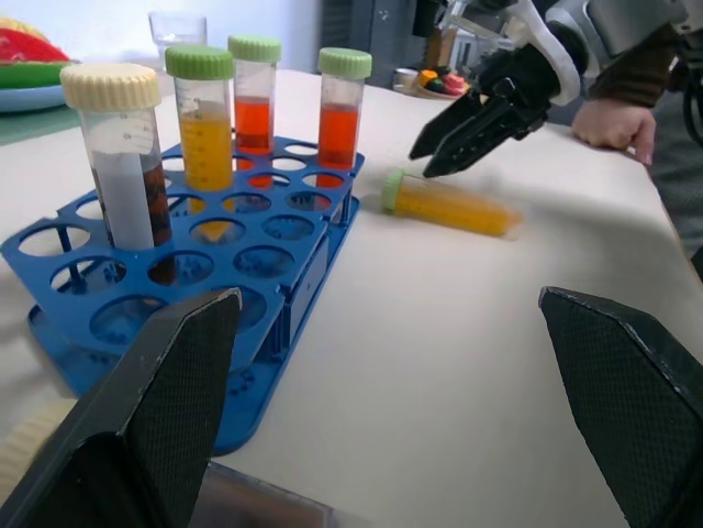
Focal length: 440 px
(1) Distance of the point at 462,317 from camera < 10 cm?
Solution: no
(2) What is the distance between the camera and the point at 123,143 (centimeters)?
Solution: 17.5 cm
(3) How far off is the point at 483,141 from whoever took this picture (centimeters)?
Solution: 32.9 cm
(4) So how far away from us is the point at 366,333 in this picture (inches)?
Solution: 9.0 in
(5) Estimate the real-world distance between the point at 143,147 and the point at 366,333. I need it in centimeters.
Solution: 13.7 cm
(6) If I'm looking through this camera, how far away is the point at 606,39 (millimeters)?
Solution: 300 mm
